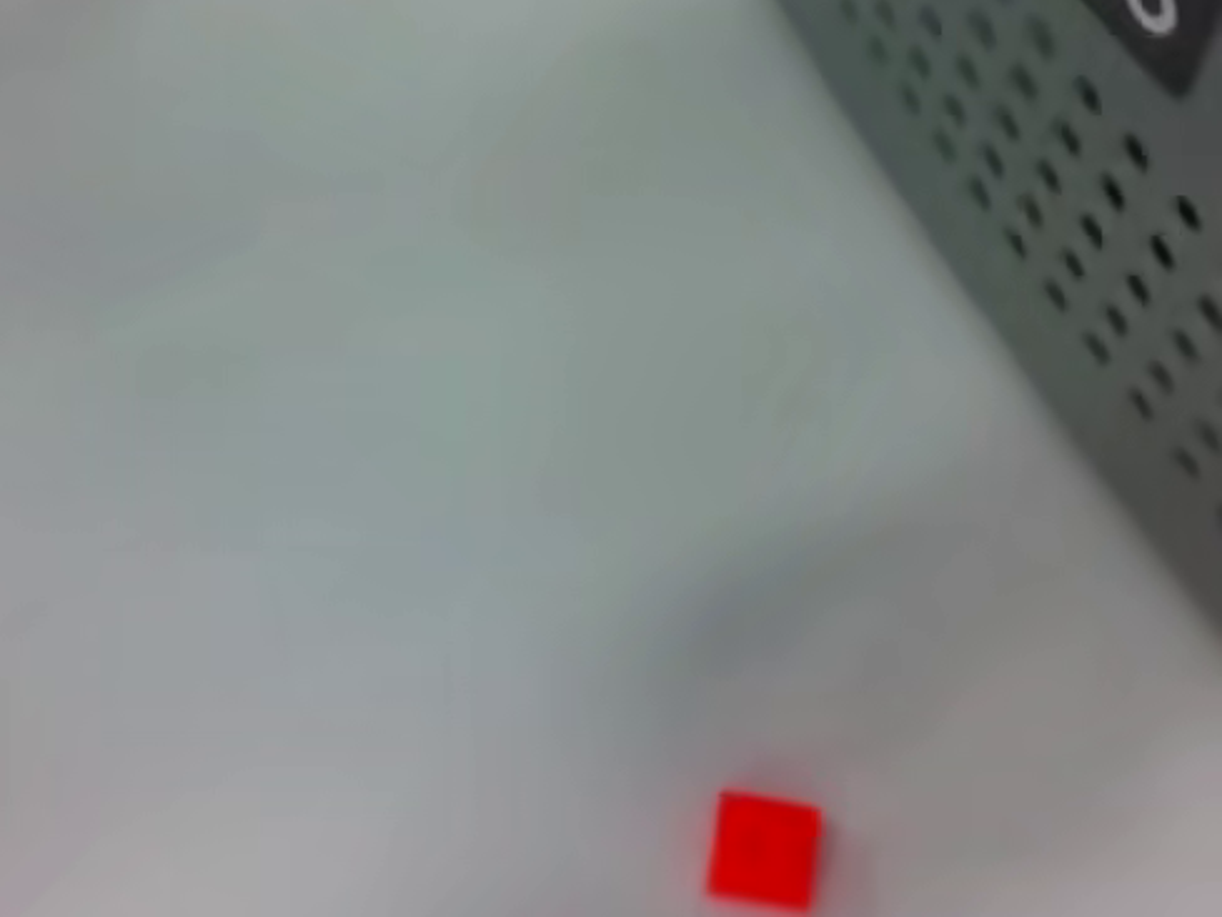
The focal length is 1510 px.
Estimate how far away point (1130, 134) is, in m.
0.190
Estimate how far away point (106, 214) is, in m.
0.320
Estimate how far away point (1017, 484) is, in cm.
26.7
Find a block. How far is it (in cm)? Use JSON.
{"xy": [765, 845], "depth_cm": 24.7}
